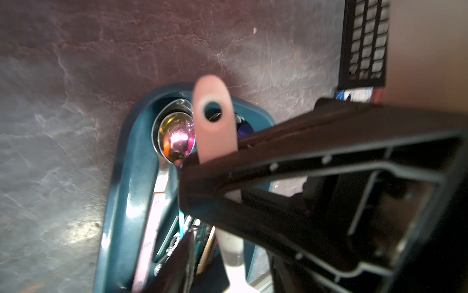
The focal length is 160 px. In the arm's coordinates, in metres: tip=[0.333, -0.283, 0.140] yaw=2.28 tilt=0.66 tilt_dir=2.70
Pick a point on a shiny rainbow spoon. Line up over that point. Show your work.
Shiny rainbow spoon: pixel (177, 139)
Where the gripper would land: (172, 174)
Gap right in the picture ≈ 0.004 m
Gap up in the picture ≈ 0.040 m
Picture right, in the arm's axes = (cos(yaw), sin(yaw)) = (cos(2.28), sin(2.28)) = (-0.651, 0.759)
Picture up, in the arm's axes = (-sin(yaw), cos(yaw)) = (-0.759, -0.651)
Move = gap right × picture right + gap up × picture up = 0.004 × (-0.651, 0.759) + 0.040 × (-0.759, -0.651) = (-0.033, -0.023) m
Goal = tip + move = (0.333, -0.283) + (-0.033, -0.023) = (0.300, -0.306) m
Distance to move = √((-0.033)² + (-0.023)²) = 0.040 m
Already lined up (within 0.02 m)? 0.040 ≥ 0.02, so no
